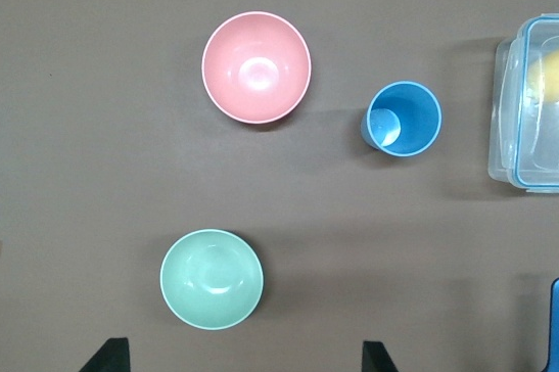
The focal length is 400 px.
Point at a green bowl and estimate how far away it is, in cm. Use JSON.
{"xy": [213, 275], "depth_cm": 56.4}
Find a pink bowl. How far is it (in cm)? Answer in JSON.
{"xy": [255, 57], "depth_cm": 52.4}
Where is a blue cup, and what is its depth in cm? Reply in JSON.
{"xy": [401, 122], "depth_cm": 53.1}
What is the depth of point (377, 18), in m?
0.532
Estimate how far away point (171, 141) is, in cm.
55.3
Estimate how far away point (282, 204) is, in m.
0.560
